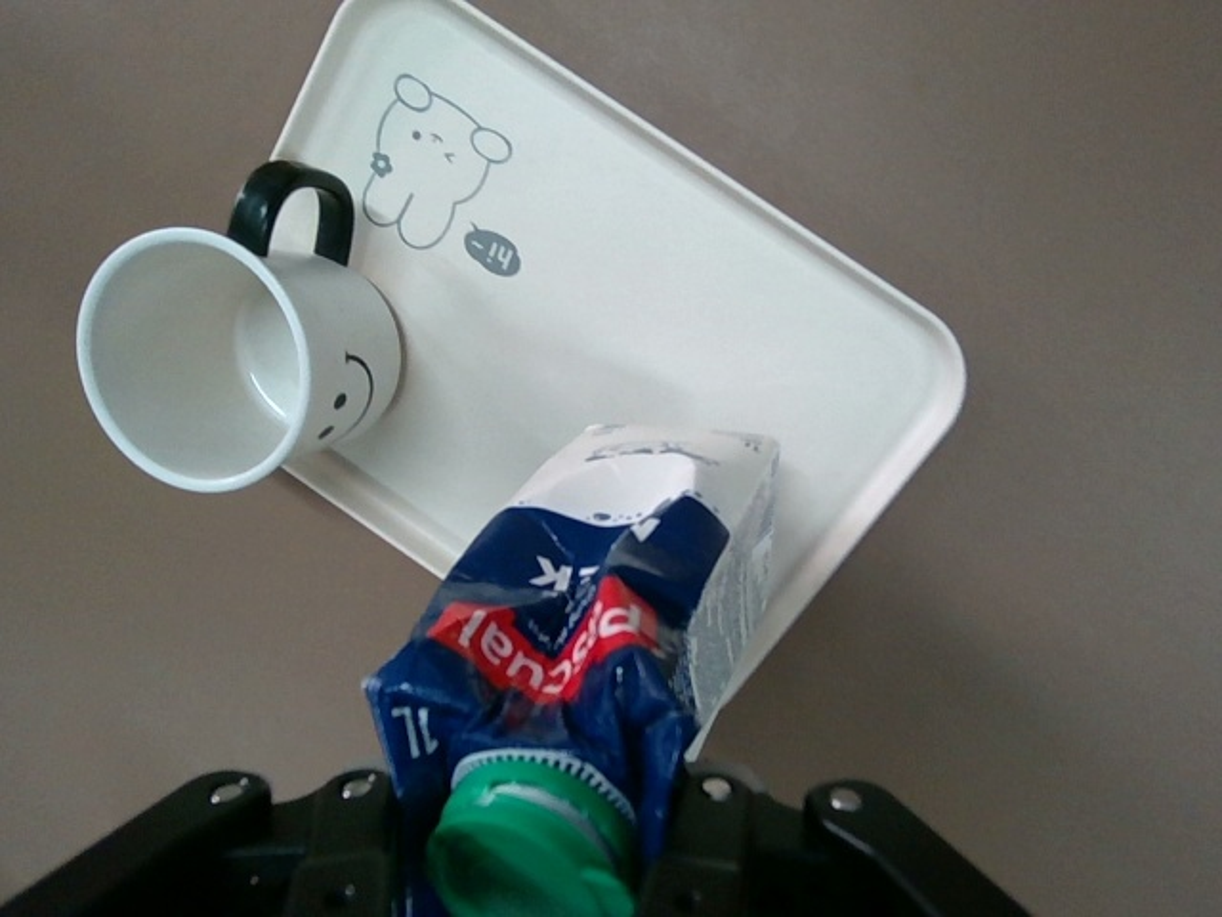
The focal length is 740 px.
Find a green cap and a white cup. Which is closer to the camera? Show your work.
Green cap: pixel (527, 841), depth ≈ 9.8 cm
White cup: pixel (231, 358), depth ≈ 34.2 cm
Comparison: 9.8 < 34.2
Closer to the camera: green cap
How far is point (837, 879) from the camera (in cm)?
9.6
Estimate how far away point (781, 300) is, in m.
0.31
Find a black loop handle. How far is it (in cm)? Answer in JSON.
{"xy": [270, 186], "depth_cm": 26.3}
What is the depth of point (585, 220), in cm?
31.7
